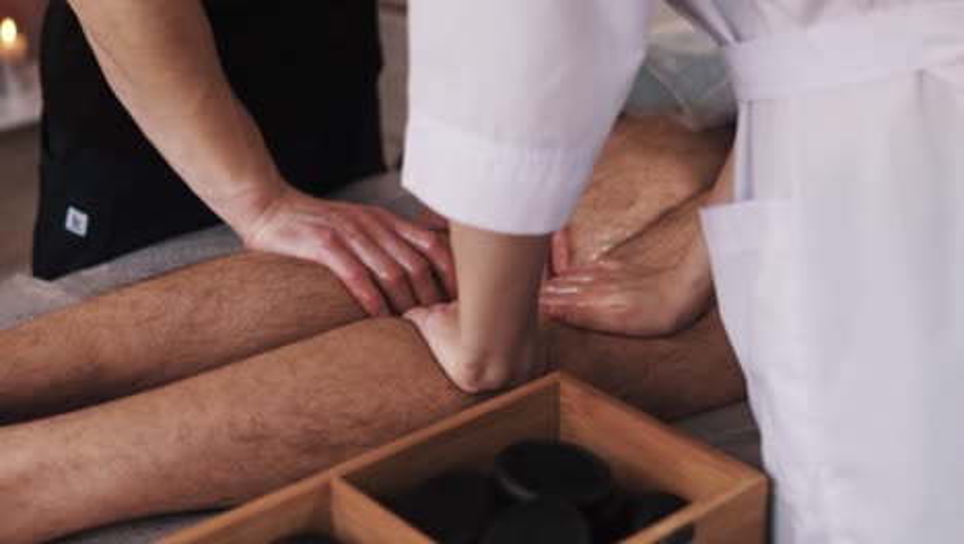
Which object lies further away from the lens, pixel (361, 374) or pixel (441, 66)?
Pixel (361, 374).

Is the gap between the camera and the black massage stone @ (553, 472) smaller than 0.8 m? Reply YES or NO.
NO.

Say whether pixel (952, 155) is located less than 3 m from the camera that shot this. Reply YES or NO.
YES.

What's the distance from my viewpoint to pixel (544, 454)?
About 1.5 m.

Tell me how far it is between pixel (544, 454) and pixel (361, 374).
About 0.2 m.

